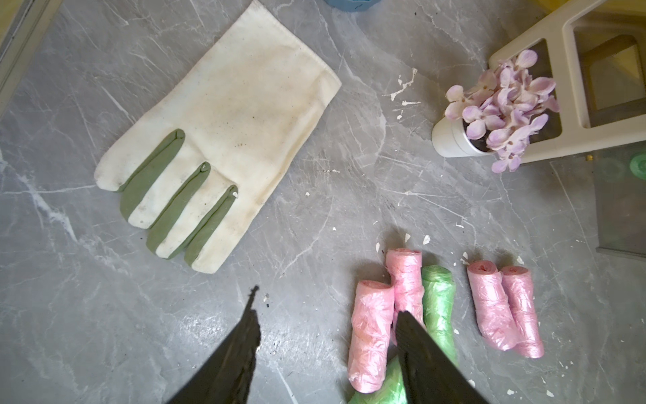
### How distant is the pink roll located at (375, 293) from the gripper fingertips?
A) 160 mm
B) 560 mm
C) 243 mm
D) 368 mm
A

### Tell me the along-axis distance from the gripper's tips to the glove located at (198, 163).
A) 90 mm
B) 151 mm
B

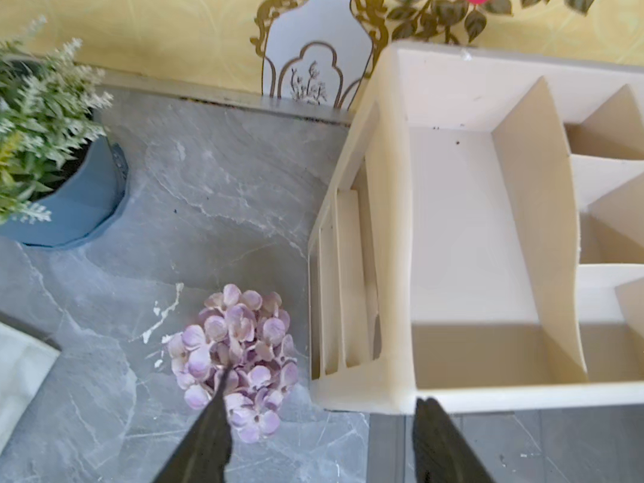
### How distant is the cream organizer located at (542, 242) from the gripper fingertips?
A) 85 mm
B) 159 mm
B

